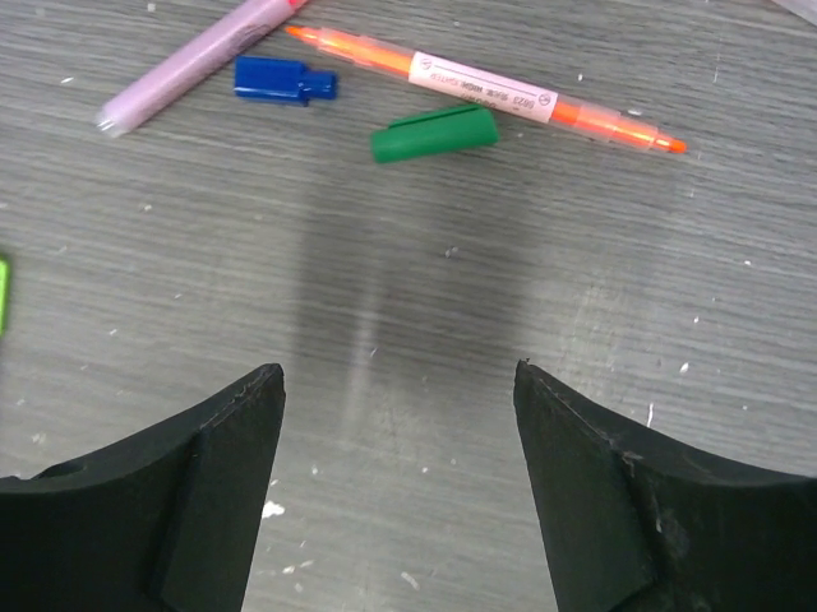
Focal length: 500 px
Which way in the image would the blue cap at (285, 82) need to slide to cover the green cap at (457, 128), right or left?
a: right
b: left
a

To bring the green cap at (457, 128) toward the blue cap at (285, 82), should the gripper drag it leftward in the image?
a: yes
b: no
a

